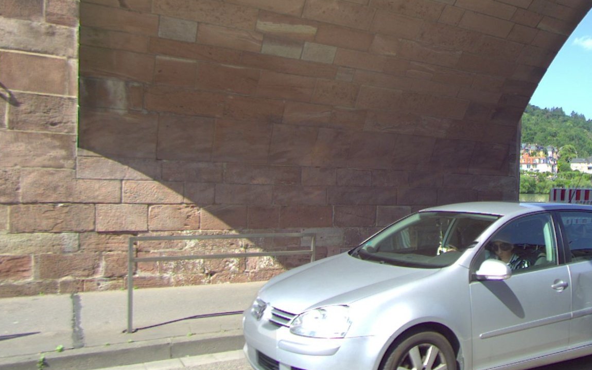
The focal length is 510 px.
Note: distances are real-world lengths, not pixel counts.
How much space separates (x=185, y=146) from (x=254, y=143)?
940mm

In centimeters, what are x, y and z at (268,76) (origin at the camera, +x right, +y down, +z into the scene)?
(-34, -140, 698)

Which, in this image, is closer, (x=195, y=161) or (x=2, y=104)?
(x=2, y=104)

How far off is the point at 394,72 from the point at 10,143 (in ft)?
16.5

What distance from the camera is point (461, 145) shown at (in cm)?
880

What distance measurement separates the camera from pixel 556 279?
3794mm

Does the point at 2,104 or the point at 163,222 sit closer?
the point at 2,104

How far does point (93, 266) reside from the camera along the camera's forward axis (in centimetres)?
676

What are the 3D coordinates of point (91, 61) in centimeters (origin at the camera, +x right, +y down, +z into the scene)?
(-229, -136, 622)

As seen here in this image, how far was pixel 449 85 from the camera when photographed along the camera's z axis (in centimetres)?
796

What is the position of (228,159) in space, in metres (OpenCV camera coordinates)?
(-0.92, -0.34, 7.41)

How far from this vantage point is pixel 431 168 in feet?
28.6

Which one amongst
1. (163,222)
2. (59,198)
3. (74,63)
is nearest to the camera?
(74,63)

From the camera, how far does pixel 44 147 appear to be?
656cm

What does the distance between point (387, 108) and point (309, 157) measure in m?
1.43

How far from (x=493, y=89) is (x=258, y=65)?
4.15 metres

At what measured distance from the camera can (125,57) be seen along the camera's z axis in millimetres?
6316

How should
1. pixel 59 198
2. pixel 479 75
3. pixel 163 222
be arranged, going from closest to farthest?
pixel 59 198 < pixel 163 222 < pixel 479 75

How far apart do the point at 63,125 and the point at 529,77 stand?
7.15 meters

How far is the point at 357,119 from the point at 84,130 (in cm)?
370

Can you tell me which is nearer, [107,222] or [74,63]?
[74,63]

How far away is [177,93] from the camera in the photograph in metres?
6.76

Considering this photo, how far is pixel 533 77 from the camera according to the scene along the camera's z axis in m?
8.39
